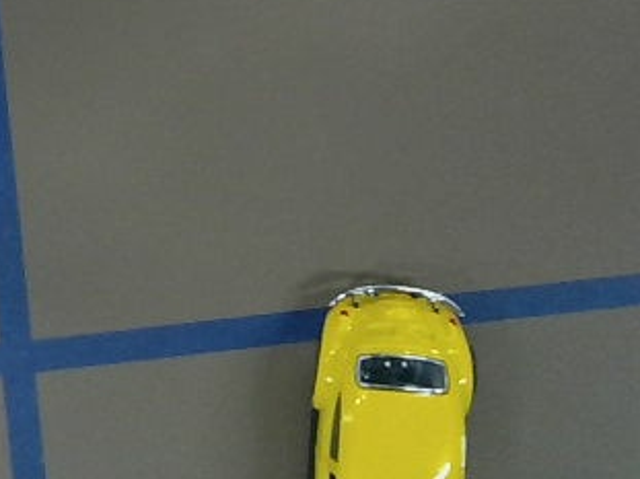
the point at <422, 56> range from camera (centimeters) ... 30.2
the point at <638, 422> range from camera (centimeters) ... 30.5
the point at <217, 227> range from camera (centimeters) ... 30.0
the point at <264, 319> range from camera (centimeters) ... 30.0
